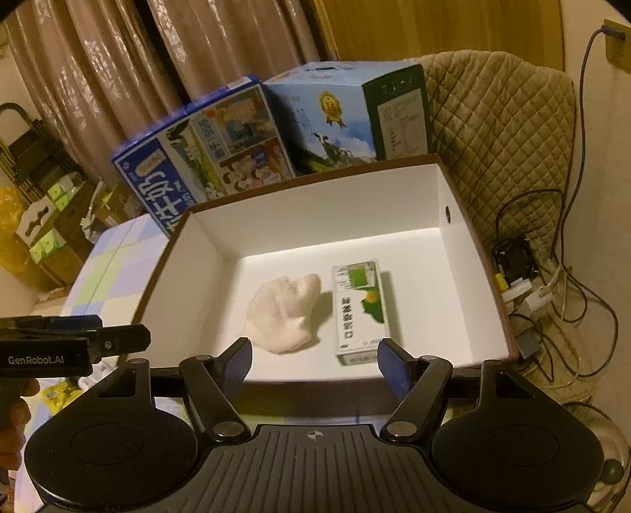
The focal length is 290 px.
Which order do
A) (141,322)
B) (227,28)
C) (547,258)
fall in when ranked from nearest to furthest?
(141,322) → (547,258) → (227,28)

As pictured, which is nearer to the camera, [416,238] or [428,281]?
[428,281]

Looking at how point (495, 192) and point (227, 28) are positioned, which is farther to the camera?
point (227, 28)

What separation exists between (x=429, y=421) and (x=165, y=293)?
0.339m

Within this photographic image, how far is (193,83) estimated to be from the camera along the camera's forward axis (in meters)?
1.115

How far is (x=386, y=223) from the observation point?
387 mm

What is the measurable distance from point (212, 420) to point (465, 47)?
0.634 metres

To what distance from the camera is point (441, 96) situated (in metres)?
0.428

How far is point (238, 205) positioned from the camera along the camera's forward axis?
14.89 inches

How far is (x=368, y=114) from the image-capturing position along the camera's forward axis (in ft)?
1.054

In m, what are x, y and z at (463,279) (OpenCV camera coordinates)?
(0.155, 0.007, 0.283)

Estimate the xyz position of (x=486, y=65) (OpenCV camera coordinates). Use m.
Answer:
(0.307, -0.372, 0.369)

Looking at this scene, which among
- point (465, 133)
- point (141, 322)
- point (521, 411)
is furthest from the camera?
point (465, 133)

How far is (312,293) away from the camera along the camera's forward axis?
1.060ft

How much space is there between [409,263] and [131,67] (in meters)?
1.529

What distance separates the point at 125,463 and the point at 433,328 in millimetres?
310

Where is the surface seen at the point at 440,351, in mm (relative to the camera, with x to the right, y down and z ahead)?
(130, 82, 283)

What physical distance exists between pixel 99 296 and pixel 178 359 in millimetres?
375

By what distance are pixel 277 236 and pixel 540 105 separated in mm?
570

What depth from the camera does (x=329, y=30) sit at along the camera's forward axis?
0.403 meters

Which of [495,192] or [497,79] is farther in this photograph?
[495,192]

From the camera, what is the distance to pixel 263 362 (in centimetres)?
33.4

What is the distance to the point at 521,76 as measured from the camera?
0.363 m
